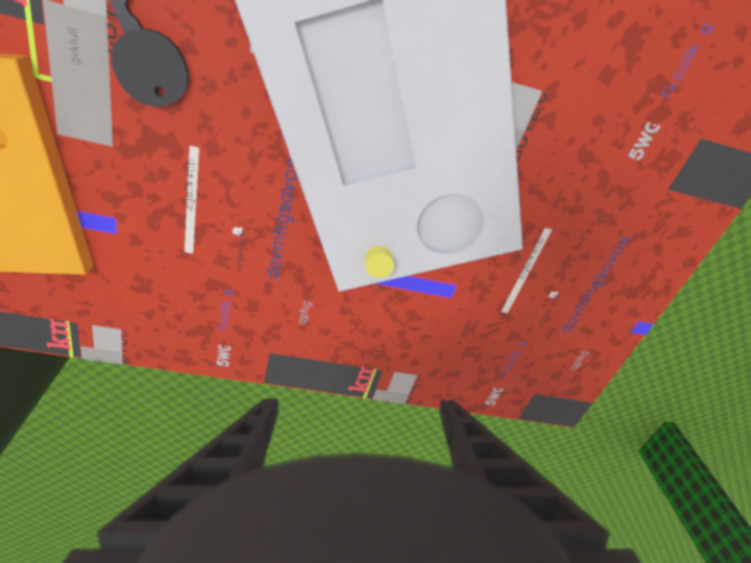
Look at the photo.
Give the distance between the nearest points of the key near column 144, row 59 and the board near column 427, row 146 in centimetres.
About 3 cm
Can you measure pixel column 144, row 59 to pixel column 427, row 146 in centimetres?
About 11 cm
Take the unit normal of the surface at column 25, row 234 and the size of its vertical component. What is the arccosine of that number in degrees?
About 0°
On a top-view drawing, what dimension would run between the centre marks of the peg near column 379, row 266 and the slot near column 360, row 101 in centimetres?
About 7 cm
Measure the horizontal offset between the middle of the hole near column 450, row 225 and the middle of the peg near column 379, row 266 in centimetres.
About 4 cm
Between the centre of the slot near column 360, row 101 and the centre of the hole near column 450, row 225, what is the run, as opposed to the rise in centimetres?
About 7 cm
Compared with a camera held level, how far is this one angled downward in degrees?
About 56°
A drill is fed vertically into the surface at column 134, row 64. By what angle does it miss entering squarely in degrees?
About 0°
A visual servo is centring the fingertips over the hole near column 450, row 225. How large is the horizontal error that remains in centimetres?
About 5 cm
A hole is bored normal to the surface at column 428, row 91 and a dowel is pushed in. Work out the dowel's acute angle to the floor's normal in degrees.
About 0°
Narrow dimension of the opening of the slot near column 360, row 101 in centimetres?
About 3 cm
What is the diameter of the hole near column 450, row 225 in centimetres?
About 3 cm
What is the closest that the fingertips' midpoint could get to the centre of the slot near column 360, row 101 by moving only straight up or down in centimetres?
About 8 cm
